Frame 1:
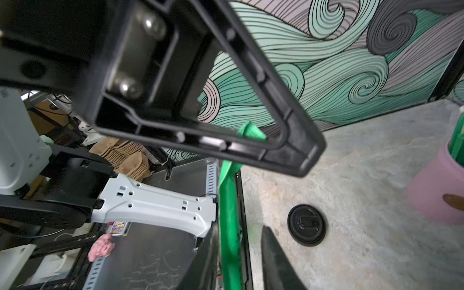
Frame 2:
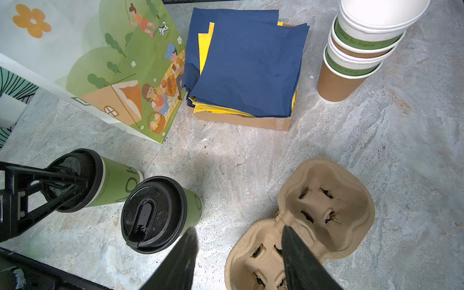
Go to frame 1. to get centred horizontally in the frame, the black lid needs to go left.
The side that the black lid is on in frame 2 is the left.
